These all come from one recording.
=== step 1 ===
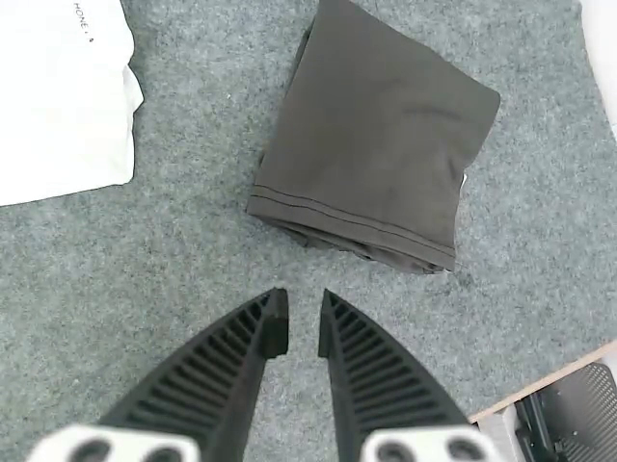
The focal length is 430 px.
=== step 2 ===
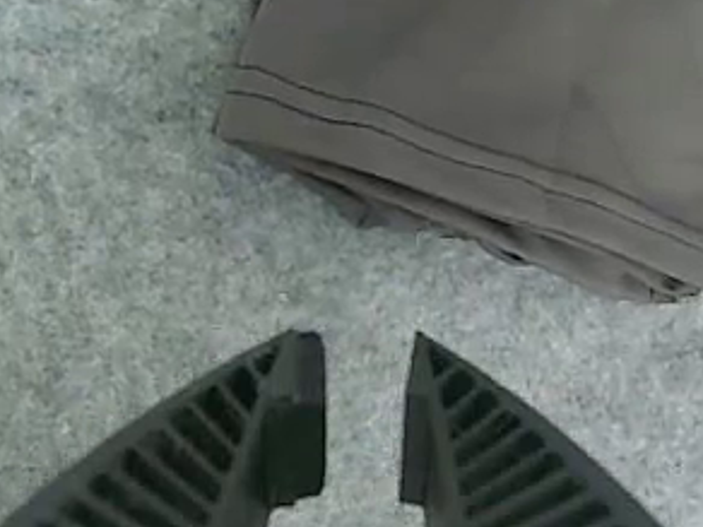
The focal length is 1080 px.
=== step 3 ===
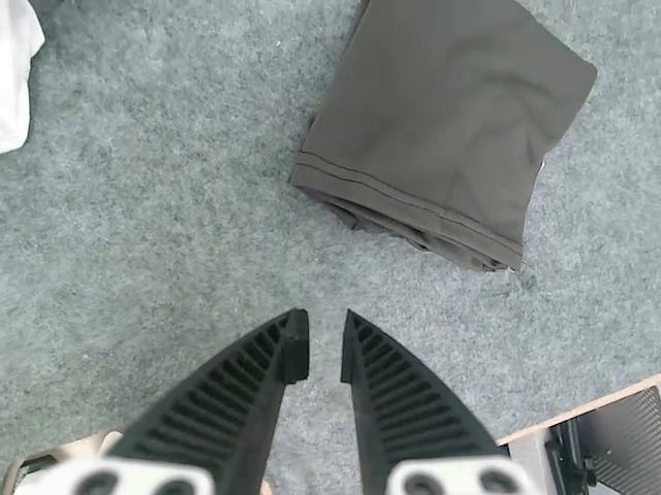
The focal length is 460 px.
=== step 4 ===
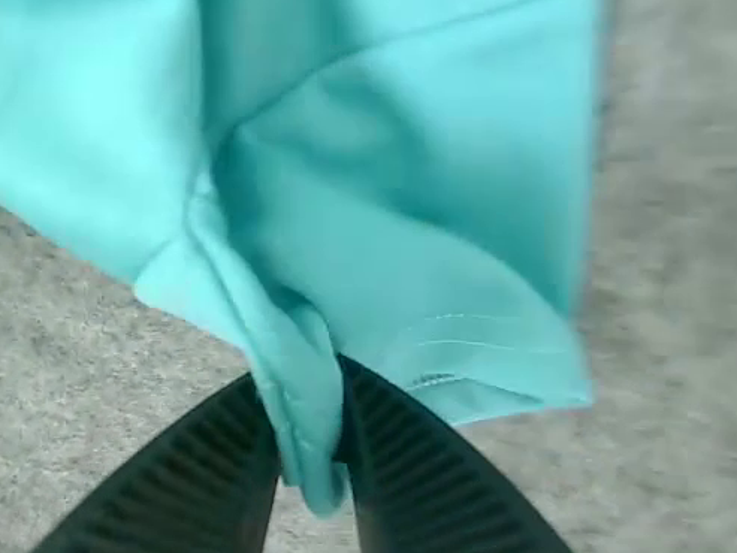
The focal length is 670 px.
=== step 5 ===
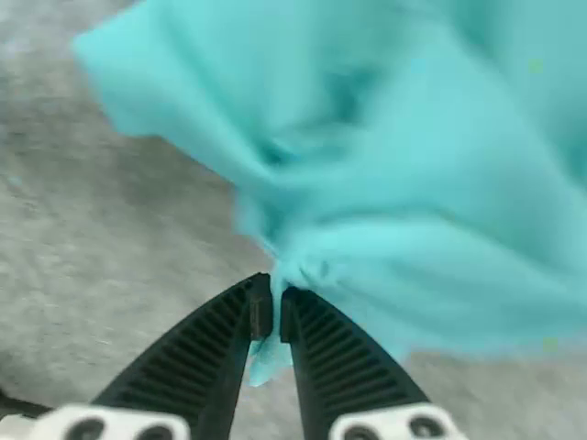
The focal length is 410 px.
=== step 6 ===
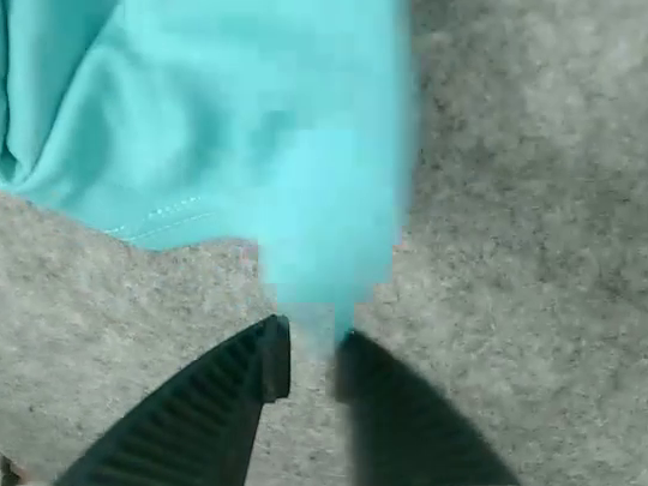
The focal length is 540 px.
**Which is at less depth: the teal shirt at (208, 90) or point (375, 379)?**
Point (375, 379).

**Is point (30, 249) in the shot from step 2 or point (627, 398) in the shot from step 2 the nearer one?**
Point (30, 249) in the shot from step 2.

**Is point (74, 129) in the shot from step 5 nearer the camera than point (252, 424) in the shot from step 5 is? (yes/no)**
Yes.

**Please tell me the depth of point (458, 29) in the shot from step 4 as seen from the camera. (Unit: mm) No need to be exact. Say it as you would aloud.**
One hundred twenty-three millimetres.

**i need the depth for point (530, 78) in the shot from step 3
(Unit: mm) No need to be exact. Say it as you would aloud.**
Two hundred ninety-two millimetres.

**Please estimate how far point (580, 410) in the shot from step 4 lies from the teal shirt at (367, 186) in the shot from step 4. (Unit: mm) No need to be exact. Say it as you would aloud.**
Ninety-one millimetres.

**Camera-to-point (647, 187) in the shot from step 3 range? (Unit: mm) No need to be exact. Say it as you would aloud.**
Three hundred thirty-nine millimetres.

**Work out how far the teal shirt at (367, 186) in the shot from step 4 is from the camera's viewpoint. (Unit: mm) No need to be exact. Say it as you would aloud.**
One hundred thirty-nine millimetres.

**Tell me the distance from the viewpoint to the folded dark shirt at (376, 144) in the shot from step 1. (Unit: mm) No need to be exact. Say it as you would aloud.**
Three hundred eight millimetres.

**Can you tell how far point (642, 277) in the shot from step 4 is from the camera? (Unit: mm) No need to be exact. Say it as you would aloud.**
One hundred fifty-eight millimetres.

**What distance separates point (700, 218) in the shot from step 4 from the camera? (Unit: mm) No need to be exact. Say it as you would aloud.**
One hundred forty-eight millimetres.

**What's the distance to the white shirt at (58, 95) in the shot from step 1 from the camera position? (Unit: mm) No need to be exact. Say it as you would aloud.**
Two hundred sixty-five millimetres.

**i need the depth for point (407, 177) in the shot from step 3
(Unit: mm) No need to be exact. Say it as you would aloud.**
Two hundred seventy millimetres.

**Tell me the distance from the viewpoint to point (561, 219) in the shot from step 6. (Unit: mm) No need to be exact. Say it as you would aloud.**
One hundred fifty-seven millimetres.

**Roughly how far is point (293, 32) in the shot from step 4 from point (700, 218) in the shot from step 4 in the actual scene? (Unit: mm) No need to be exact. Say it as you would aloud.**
Ninety-six millimetres.

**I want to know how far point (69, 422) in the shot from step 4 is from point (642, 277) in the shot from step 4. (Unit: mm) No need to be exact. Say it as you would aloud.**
One hundred sixty-two millimetres.

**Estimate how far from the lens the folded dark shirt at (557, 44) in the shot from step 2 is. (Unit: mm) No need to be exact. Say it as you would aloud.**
Three hundred one millimetres.

